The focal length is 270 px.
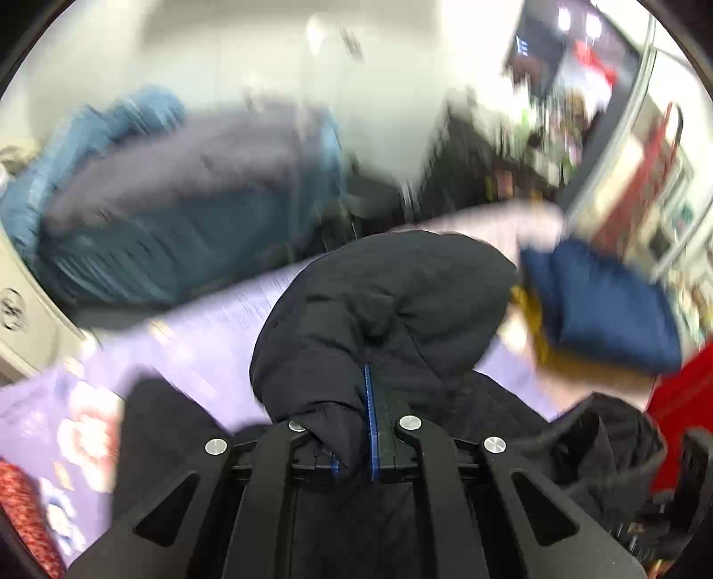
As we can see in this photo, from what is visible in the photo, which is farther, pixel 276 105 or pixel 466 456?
pixel 276 105

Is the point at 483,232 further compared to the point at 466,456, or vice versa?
the point at 483,232

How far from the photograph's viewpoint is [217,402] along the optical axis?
12.58 inches

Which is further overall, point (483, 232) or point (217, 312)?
point (483, 232)

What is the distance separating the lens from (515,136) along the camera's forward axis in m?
0.786

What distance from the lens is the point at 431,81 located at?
99.0 cm

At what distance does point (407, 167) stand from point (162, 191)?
1243 mm

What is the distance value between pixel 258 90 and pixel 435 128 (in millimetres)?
950

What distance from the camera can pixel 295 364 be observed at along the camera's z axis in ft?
0.328

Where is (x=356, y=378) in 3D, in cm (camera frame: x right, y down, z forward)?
(0.0, 2.9, 9.8)

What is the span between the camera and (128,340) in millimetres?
340

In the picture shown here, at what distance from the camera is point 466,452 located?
0.068 m

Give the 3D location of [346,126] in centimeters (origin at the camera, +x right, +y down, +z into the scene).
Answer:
(-5.1, -90.5, 122.2)

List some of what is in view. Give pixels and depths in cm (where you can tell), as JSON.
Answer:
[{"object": "black quilted puffer jacket", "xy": [392, 307]}, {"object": "lilac floral bedsheet", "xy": [187, 356], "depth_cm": 34.4}]

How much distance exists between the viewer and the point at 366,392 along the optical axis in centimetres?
9.5

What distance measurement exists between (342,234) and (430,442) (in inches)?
38.36

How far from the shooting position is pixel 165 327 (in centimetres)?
38.1

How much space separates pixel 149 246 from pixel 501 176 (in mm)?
1345
